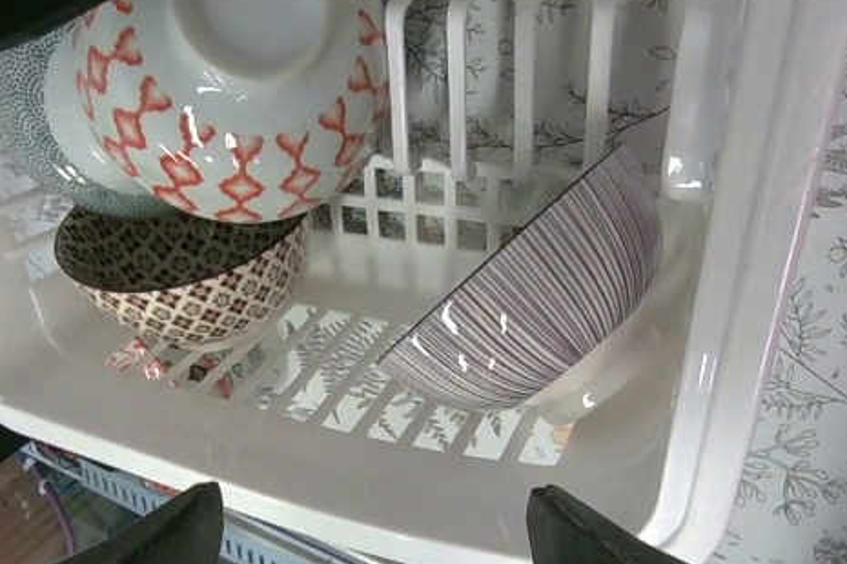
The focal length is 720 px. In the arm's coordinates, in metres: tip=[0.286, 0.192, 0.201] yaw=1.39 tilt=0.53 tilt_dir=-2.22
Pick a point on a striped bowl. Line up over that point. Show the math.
Striped bowl: at (572, 277)
Going straight down, the gripper lands at: (496, 279)
Gap right in the image: about 0.019 m
Gap up in the image: about -0.001 m
Image right, in the arm's axes = (cos(yaw), sin(yaw)) = (cos(1.39), sin(1.39)) = (0.180, 0.984)
Image up, in the arm's axes = (-sin(yaw), cos(yaw)) = (-0.984, 0.180)
Move = gap right * image right + gap up * image up = 0.019 * (0.180, 0.984) + (-0.001) * (-0.984, 0.180) = (0.004, 0.019) m
Goal = tip + move = (0.286, 0.192) + (0.004, 0.019) = (0.290, 0.211) m
Length of the move = sqrt(0.004^2 + 0.019^2) = 0.019 m
Lined up to begin with (within 0.02 m)? 0.019 < 0.02, so yes
